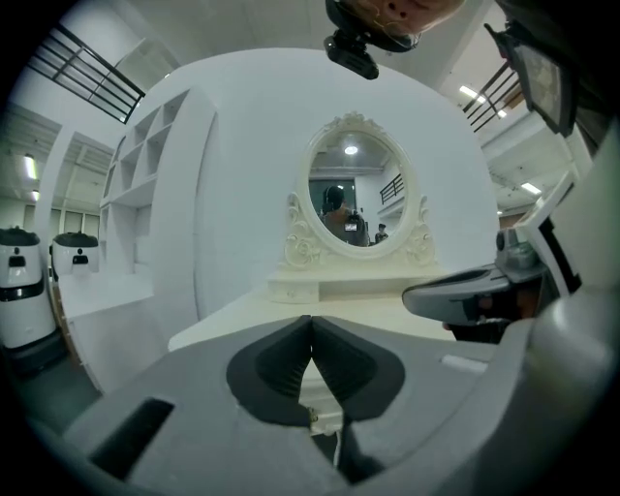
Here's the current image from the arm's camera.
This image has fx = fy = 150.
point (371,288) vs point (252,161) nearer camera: Point (371,288).
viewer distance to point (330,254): 581 mm.
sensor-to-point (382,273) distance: 499 mm.
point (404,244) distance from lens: 562 mm.
